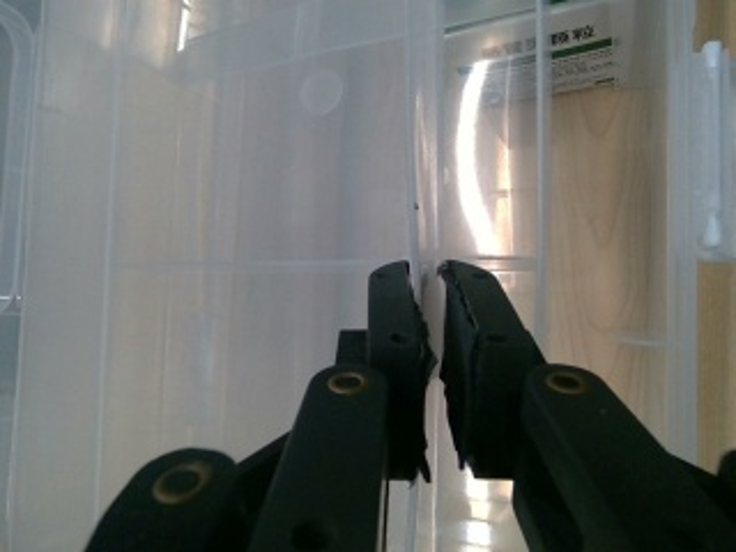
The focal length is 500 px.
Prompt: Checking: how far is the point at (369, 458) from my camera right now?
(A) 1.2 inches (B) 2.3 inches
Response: (B) 2.3 inches

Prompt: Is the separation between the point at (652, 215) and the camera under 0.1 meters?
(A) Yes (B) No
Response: (B) No

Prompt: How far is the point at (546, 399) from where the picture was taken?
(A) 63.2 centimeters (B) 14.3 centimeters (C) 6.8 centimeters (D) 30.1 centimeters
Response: (C) 6.8 centimeters

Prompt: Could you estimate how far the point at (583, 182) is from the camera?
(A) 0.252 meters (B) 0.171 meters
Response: (A) 0.252 meters

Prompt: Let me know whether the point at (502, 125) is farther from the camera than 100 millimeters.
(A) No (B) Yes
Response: (B) Yes

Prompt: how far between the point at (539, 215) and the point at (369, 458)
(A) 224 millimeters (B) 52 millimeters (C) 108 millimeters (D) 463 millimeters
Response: (A) 224 millimeters

